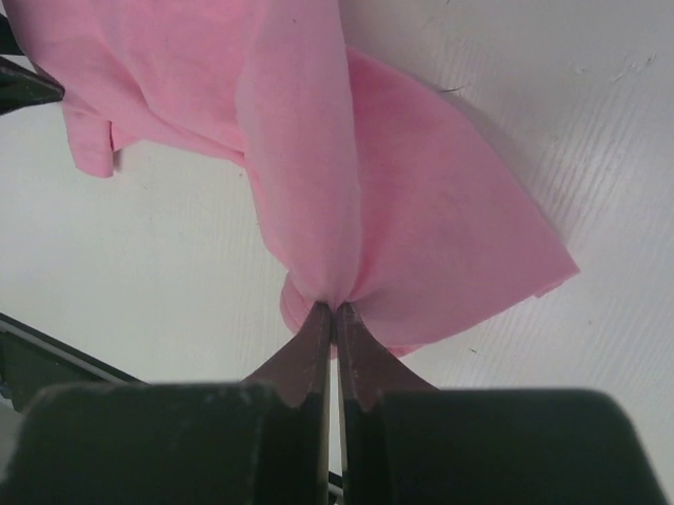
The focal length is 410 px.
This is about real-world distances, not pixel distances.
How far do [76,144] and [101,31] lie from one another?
96 millimetres

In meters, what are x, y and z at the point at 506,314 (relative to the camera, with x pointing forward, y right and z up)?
(0.274, 0.113, -0.038)

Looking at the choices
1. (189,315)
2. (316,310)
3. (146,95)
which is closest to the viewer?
(316,310)

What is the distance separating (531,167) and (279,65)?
15.4cm

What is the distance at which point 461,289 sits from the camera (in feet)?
0.884

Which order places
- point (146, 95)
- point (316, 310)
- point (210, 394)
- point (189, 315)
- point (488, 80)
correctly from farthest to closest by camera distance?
point (189, 315) → point (146, 95) → point (488, 80) → point (316, 310) → point (210, 394)

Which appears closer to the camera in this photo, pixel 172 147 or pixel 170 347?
pixel 172 147

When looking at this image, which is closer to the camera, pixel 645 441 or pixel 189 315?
pixel 645 441

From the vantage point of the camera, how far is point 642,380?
25.6cm

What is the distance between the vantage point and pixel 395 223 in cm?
26.5

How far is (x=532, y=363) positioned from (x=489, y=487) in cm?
28.5

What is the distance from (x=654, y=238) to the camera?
0.748 feet

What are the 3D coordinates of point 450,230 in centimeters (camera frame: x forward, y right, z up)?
(25.9, 7.1, 1.7)

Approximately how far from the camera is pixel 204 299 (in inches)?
14.72

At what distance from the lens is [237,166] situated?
12.35 inches

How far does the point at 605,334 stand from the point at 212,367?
330 mm

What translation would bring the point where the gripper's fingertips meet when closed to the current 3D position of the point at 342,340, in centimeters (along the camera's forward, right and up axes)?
(-4.7, 0.3, -0.3)

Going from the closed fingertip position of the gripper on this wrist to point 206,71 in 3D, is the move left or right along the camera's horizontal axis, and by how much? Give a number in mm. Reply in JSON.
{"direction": "left", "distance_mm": 86}

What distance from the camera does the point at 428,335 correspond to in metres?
0.286

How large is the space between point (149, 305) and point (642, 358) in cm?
40.4

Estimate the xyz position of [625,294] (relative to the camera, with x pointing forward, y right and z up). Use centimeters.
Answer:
(24.3, 17.1, -2.2)

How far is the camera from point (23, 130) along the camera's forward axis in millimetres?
386

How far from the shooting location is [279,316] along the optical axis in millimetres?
348

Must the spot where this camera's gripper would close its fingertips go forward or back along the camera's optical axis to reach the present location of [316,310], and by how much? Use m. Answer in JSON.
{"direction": "back", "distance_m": 0.022}

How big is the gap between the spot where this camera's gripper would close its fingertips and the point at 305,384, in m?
0.076

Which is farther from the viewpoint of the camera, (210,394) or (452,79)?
(452,79)

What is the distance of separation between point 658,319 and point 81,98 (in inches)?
16.94
